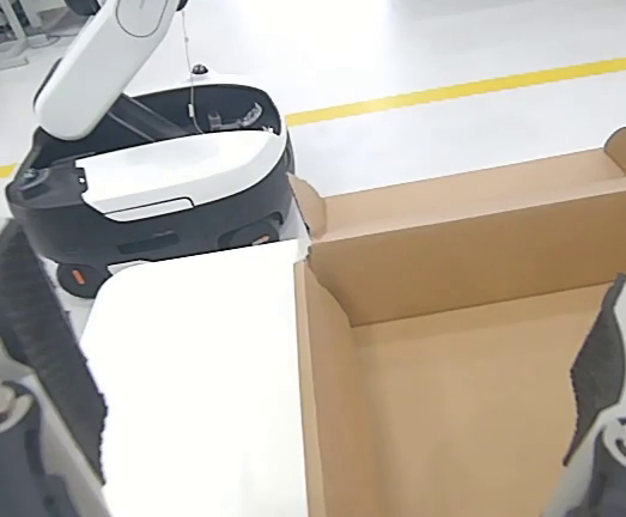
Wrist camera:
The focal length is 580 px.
- What is the distance between the camera and the spot at pixel <128, 457>? Reply in plain English.
- That's 0.36 m.
- Which is the more faraway one, the spot at pixel <22, 129> or the spot at pixel <279, 159>? Reply in plain English.
- The spot at pixel <22, 129> sits farther back.
- depth of the spot at pixel <47, 99>
Reply in plain English.
- It's roughly 1.32 m from the lens.
- So how far is the spot at pixel <22, 129> from the spot at pixel <279, 159>? Reply in plain English.
- Roughly 1.63 m in a straight line.
- Are the camera and the spot at pixel <28, 99> separated by more than 1 m? (yes/no)
- yes
- depth of the spot at pixel <30, 193>
Reply in plain English.
- I'd estimate 1.36 m.
- Checking: how far is the spot at pixel <524, 31> from my camera right now? Reply in plain English.
- That's 2.33 m.
- What's the straight distance from the spot at pixel <47, 99> over to the spot at pixel <30, 193>? Reply in plain English.
- I get 0.22 m.
